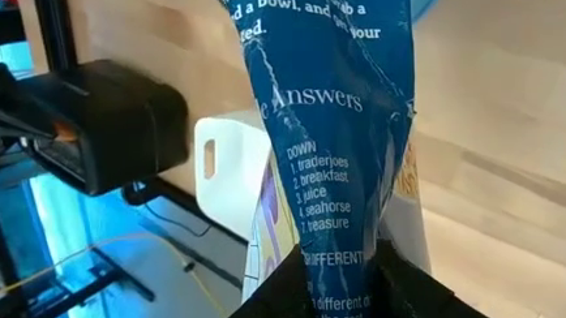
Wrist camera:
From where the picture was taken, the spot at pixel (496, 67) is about 14.4 inches away.
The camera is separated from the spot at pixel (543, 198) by 14.8 inches.
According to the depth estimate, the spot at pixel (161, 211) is 32.2 inches from the camera.
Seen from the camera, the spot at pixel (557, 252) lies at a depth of 15.1 inches.
